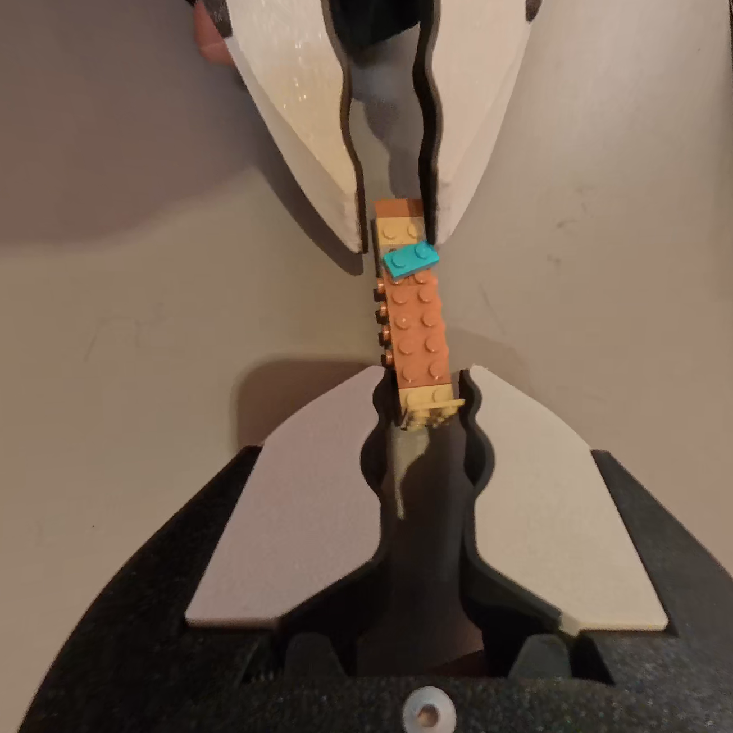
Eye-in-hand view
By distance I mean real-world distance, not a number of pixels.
The distance of the spot at pixel (319, 346) from the spot at pixel (710, 646) is about 0.126 meters.
The camera is separated from the spot at pixel (516, 17) by 0.109 meters.
In the real scene, the spot at pixel (221, 77) and the spot at pixel (94, 556) are separated by 0.167 meters, point to point.
Looking through the camera, the spot at pixel (290, 446) is about 0.096 meters away.
